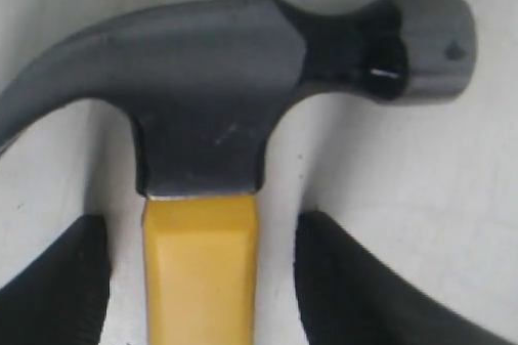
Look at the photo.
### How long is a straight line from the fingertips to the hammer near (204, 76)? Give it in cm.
5.1

